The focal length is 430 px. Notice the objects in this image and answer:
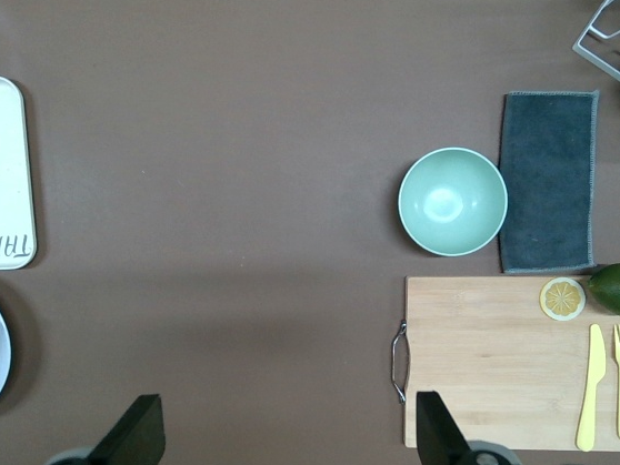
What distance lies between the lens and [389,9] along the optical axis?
57.2 cm

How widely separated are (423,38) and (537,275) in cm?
35.3

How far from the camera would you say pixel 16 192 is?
1.989ft

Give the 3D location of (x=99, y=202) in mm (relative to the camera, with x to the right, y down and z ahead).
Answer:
(-293, -42, 603)

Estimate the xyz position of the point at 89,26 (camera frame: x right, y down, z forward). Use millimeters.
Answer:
(-302, -283, 597)

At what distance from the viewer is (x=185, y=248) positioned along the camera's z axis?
59.7 cm

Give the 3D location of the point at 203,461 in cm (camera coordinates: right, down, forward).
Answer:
(-15.1, 32.6, 60.3)

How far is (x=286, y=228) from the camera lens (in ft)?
1.930

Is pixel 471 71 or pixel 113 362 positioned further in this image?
pixel 113 362

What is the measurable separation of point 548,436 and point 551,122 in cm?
42.4

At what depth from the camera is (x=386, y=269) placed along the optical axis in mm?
583

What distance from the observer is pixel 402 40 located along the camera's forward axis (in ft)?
1.878

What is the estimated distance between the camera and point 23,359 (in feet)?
2.020

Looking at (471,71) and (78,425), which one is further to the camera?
(78,425)

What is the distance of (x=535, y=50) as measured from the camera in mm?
564

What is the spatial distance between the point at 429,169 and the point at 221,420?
17.60 inches

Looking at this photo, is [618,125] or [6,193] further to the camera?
[6,193]

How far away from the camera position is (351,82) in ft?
1.896

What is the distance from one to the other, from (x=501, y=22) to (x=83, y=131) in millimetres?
584

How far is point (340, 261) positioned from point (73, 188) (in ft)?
1.263

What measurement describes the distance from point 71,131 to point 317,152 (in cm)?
34.2
